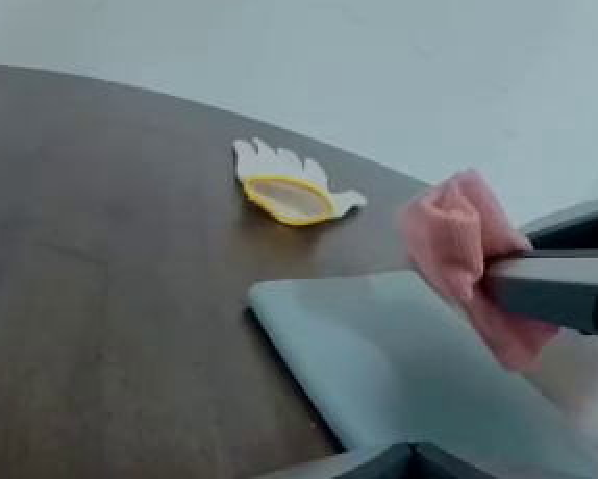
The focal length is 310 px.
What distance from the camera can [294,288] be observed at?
191 millimetres

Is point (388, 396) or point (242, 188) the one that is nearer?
point (388, 396)

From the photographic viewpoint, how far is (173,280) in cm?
18.6

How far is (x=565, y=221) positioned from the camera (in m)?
0.13

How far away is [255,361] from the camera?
15.3cm

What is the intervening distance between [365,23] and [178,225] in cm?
53.2

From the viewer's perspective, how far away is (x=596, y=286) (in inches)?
3.33

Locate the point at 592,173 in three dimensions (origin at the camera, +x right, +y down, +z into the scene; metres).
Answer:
(1.251, -0.361, 1.003)

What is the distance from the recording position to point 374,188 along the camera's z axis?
1.627 ft

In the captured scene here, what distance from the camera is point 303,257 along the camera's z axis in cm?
24.9

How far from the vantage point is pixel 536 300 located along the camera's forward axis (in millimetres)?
108

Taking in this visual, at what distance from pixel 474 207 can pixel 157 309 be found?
0.16 metres

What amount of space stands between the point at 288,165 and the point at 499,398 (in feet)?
1.13

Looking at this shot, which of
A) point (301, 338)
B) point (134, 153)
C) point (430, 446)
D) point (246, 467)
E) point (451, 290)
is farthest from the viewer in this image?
point (134, 153)

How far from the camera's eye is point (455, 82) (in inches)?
25.51

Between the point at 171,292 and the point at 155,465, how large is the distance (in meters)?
0.09

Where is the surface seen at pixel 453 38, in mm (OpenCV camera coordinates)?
(295, -452, 585)

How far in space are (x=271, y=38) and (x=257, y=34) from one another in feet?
0.08

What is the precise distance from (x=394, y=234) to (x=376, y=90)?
1.292ft

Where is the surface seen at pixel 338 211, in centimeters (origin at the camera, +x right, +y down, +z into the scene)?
(4.0, -3.0, 32.9)

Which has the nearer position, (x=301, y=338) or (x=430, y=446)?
(x=430, y=446)

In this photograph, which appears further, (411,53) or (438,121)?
(438,121)

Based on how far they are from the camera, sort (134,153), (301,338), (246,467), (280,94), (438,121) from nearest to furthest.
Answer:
(246,467), (301,338), (134,153), (280,94), (438,121)
